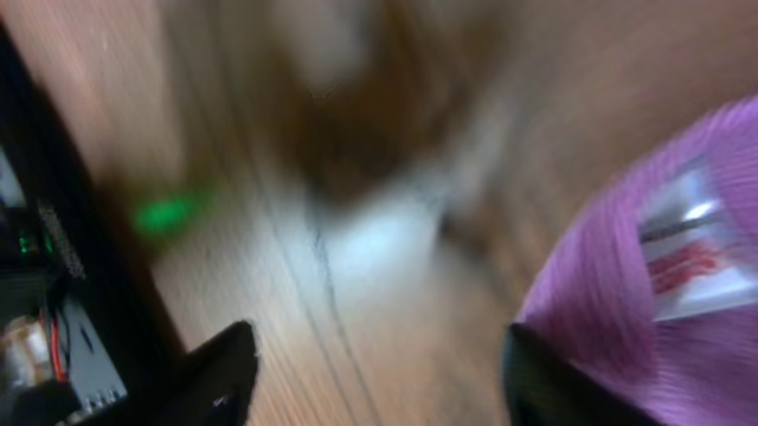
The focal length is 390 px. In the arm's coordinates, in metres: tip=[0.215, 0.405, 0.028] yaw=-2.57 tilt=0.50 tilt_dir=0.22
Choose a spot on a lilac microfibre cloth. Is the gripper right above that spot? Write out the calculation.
Lilac microfibre cloth: pixel (678, 366)
Going straight down, the gripper lands at: (426, 292)
Error right in the image ~ 0.067 m
Error up in the image ~ -0.001 m
Image right, in the arm's axes = (cos(yaw), sin(yaw)) = (cos(-2.57), sin(-2.57)) = (-0.841, -0.541)
Image up, in the arm's axes = (-sin(yaw), cos(yaw)) = (0.541, -0.841)
Move = error right * image right + error up * image up = 0.067 * (-0.841, -0.541) + (-0.001) * (0.541, -0.841) = (-0.057, -0.035) m
Target = tip + move = (0.215, 0.405) + (-0.057, -0.035) = (0.158, 0.370) m
Length of the move = sqrt((-0.057)**2 + (-0.035)**2) = 0.067 m
Lined up (within 0.02 m)? 0.067 >= 0.02, so no
